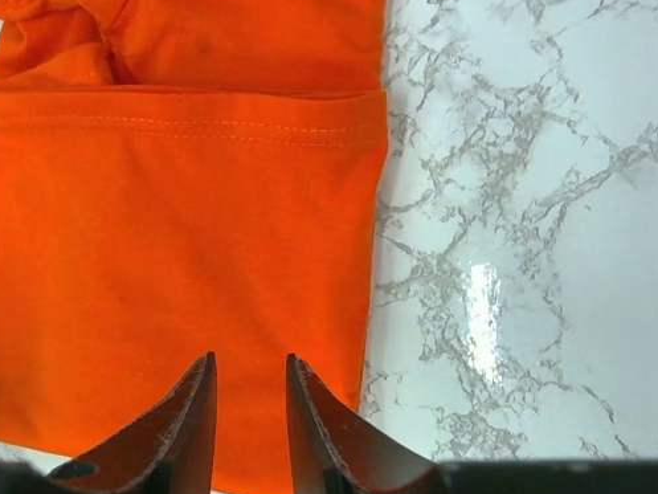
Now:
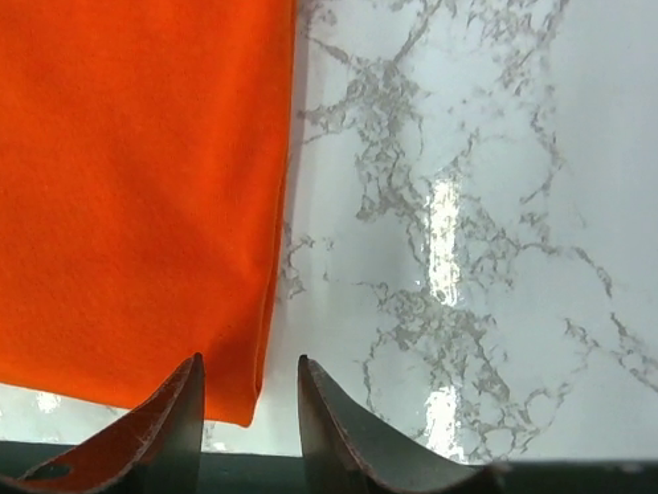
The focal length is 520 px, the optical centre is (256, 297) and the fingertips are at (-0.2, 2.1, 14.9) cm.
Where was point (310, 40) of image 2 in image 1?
[384, 238]
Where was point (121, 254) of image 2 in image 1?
[247, 383]
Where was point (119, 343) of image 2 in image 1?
[243, 448]
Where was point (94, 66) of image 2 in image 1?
[235, 255]
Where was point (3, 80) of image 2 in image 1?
[174, 264]
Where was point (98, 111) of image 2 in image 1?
[236, 285]
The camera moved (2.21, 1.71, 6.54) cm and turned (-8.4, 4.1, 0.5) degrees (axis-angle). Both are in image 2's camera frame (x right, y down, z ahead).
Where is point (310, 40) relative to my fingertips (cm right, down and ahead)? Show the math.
Same point in image 1: (384, 238)
Lens distortion: small
With the camera's turn undone = (384, 238) rotated by (8.4, -4.1, -0.5) degrees = (347, 159)
Disparity in y = 159 − 40 = 119 px
Pixels from centre = 159 − 297 = -138 px
Depth = (focal length × move down − pixels from centre × move ahead) ÷ disparity = (520 × 1.71 − (-138) × 6.54) ÷ 119 = (889.2 − (-902.52)) ÷ 119 = 1791.72 ÷ 119 = 15.1 cm
Right of the camera = (x − centre x) × depth ÷ focal length = (310 − 256) × 15.1 ÷ 520 = 1.6 cm
Down from the camera = (y − centre y) × depth ÷ focal length = (40 − 297) × 15.1 ÷ 520 = -7.5 cm
From the fingertips = (right, down, depth) − fingertips = (1.6, -7.5, 15.1) − (-0.2, 2.1, 14.9) = (1.8, -9.6, 0.2) cm
Between the fingers? no
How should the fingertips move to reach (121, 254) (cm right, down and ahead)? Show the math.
Same point in image 1: (247, 383)
Lens distortion: small
With the camera's turn undone = (247, 383) rotated by (8.4, -4.1, -0.5) degrees = (210, 306)
Disparity in x = 210 − 121 = 89 px
Pixels from centre = 210 − 256 = -46 px
Depth = (focal length × move right − pixels from centre × move ahead) ÷ disparity = (520 × 2.21 − (-46) × 6.54) ÷ 89 = (1149.2 − (-300.84)) ÷ 89 = 1450.04 ÷ 89 = 16.3 cm
Right of the camera = (x − centre x) × depth ÷ focal length = (121 − 256) × 16.3 ÷ 520 = -4.2 cm
Down from the camera = (y − centre y) × depth ÷ focal length = (254 − 297) × 16.3 ÷ 520 = -1.3 cm
From the fingertips = (right, down, depth) − fingertips = (-4.2, -1.3, 16.3) − (-0.2, 2.1, 14.9) = (-4.0, -3.4, 1.4) cm
Between the fingers? no
